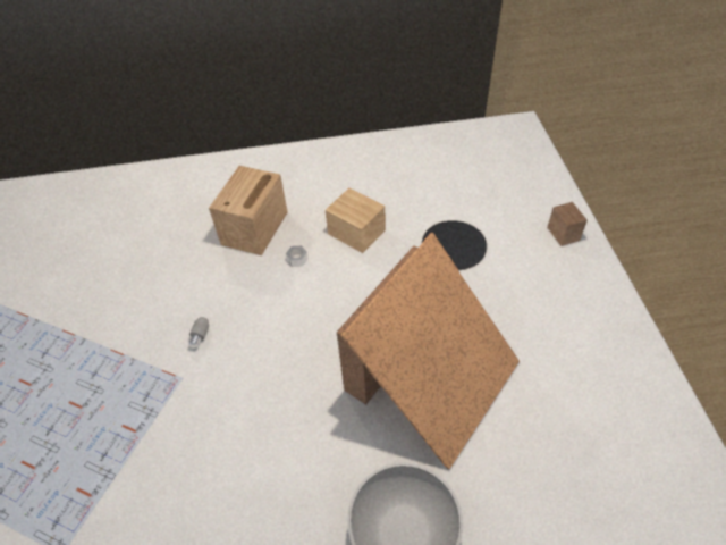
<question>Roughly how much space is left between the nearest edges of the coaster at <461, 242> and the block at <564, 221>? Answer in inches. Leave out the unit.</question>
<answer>3.5</answer>
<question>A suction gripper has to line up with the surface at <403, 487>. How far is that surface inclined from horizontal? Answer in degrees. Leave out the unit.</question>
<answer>40</answer>
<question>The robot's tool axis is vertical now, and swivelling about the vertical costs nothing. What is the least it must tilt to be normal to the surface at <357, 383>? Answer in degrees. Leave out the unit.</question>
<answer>90</answer>
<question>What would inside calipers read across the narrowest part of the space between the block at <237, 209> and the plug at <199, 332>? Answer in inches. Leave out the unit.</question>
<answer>4.8</answer>
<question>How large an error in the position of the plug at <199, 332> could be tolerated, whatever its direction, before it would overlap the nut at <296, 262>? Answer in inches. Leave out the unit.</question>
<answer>5.2</answer>
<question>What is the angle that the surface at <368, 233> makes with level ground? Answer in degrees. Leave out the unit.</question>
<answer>90</answer>
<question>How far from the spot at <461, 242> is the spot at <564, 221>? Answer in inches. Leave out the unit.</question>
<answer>5.4</answer>
